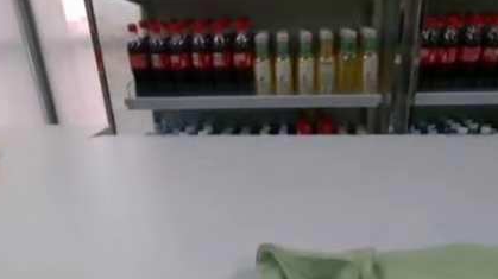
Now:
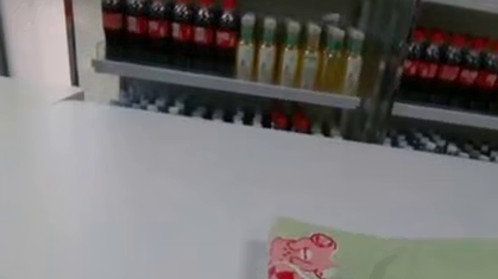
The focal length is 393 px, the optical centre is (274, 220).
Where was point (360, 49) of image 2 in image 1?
[374, 46]
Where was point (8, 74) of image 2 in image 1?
[57, 121]
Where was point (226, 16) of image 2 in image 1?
[240, 37]
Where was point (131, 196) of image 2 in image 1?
[147, 211]
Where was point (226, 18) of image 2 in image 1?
[240, 40]
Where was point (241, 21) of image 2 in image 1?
[255, 40]
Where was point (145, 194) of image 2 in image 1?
[160, 207]
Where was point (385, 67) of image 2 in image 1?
[402, 59]
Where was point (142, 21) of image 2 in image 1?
[164, 57]
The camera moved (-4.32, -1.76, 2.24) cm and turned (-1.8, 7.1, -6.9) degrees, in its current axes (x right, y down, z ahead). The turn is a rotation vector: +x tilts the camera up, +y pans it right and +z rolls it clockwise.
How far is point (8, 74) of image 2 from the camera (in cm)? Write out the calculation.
In image 1: (57, 121)
Lens distortion: small
Corrected for the turn = (57, 121) rotated by (1.8, -7.1, 6.9) degrees = (2, 68)
Disparity in x = 2 - 8 = -6 px, too small to triangulate
Estimated depth ~ 194.0 cm
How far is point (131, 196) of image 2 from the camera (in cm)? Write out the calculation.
In image 1: (147, 211)
Lens distortion: small
Corrected for the turn = (147, 211) rotated by (1.8, -7.1, 6.9) degrees = (93, 179)
Disparity in x = 93 - 131 = -38 px
Pixels from centre = 93 - 274 = -181 px
Depth = (focal length * move right - pixels from centre * move ahead) / disparity = (393 * (-4.32) - (-181) * 2.24) / (-38) = (-1697.76 - (-405.44)) / (-38) = -1292.32 / (-38) = 34.0 cm
